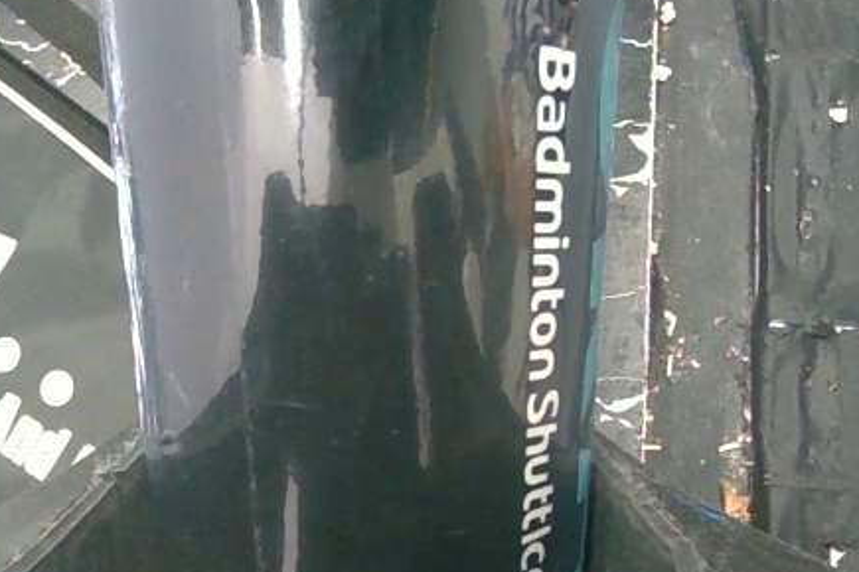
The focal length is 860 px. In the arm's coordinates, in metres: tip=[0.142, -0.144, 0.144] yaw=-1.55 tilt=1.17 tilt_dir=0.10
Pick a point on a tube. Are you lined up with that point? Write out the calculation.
Tube: pixel (352, 215)
Going straight down, the gripper lands at: (372, 443)
Gap right in the image ≈ 0.011 m, after correcting for the viewing angle (in raw pixels, the point is left of the landing spot)
Gap up in the image ≈ 0.014 m
Image right, in the arm's axes = (cos(yaw), sin(yaw)) = (cos(-1.55), sin(-1.55)) = (0.021, -1.000)
Image up, in the arm's axes = (-sin(yaw), cos(yaw)) = (1.000, 0.021)
Move = gap right × image right + gap up × image up = 0.011 × (0.021, -1.000) + 0.014 × (1.000, 0.021) = (0.014, -0.011) m
Target = tip + move = (0.142, -0.144) + (0.014, -0.011) = (0.156, -0.155) m
Length of the move = √(0.014² + (-0.011)²) = 0.018 m
Lined up (within 0.02 m)? 0.018 < 0.02, so yes
